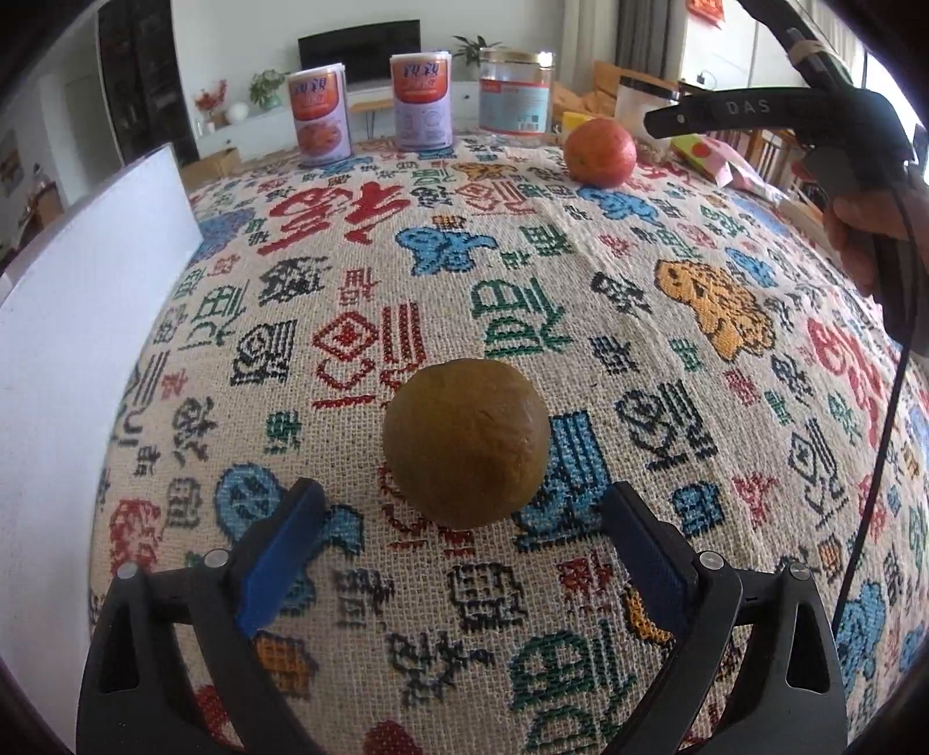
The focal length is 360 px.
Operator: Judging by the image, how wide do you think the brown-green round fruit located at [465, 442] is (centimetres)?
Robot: 4.4 cm
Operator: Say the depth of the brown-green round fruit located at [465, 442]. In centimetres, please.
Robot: 8.2 cm
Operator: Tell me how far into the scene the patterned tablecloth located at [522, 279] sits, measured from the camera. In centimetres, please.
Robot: 18.5 cm
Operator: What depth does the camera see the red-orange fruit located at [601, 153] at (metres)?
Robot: 0.237 m
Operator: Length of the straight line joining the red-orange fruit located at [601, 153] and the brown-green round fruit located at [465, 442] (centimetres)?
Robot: 28.3 cm
